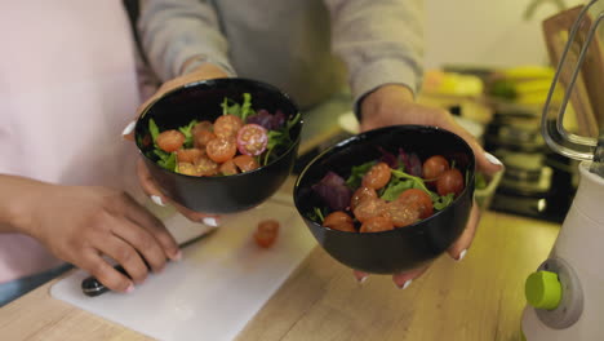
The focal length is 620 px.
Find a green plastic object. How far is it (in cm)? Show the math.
Location: (543, 289)
Edge pixels: (536, 273), (551, 309)
Size in pixels = sqrt((551 - 536)^2 + (309 - 273)^2) = 39 px
Physical size: about 3.1 cm
Depth = focal length * physical size / size in pixels = 620 * 3.1 / 39 = 49.3 cm
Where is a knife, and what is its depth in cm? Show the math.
Location: (100, 288)
Edge pixels: (83, 291), (217, 229)
Size in pixels = sqrt((217 - 83)^2 + (291 - 229)^2) = 148 px
Physical size: about 15.2 cm
Depth = focal length * physical size / size in pixels = 620 * 15.2 / 148 = 63.7 cm
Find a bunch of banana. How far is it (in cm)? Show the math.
Location: (523, 84)
Edge pixels: (488, 87), (550, 83)
Size in pixels = sqrt((550 - 488)^2 + (87 - 83)^2) = 62 px
Physical size: about 11.9 cm
Depth = focal length * physical size / size in pixels = 620 * 11.9 / 62 = 119.0 cm
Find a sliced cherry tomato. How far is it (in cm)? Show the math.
Location: (369, 208)
Edge pixels: (355, 215), (385, 203)
Size in pixels = sqrt((385 - 355)^2 + (215 - 203)^2) = 32 px
Physical size: about 2.8 cm
Depth = focal length * physical size / size in pixels = 620 * 2.8 / 32 = 54.2 cm
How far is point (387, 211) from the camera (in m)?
0.533
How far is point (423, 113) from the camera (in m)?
0.654
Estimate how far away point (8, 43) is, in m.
0.733
